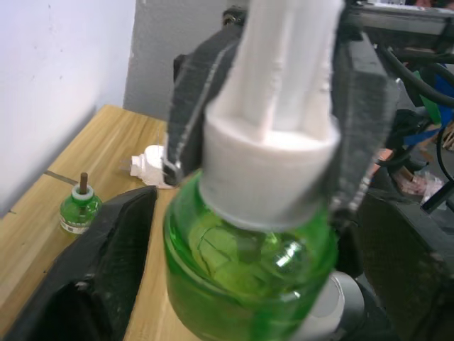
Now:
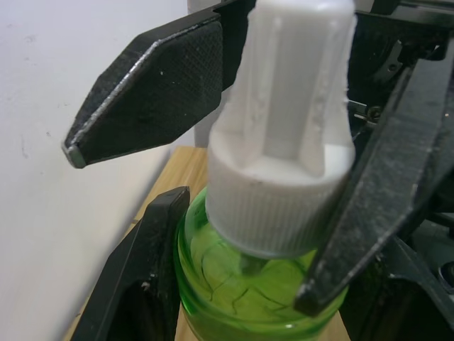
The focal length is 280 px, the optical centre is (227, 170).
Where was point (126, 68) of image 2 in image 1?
moved
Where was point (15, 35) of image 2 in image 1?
out of view
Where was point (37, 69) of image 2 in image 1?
out of view
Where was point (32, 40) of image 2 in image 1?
out of view
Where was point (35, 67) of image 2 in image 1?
out of view
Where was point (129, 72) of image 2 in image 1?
moved
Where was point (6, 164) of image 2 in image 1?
out of view
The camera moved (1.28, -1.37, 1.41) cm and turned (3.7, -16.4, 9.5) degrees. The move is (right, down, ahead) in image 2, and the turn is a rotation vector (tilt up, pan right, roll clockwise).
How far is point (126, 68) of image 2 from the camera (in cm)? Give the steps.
In image 1: it moved, so can't triangulate
Estimated depth ≈ 6.0 cm
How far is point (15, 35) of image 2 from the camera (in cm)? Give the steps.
In image 1: out of view, so can't triangulate
Estimated depth ≈ 21.0 cm
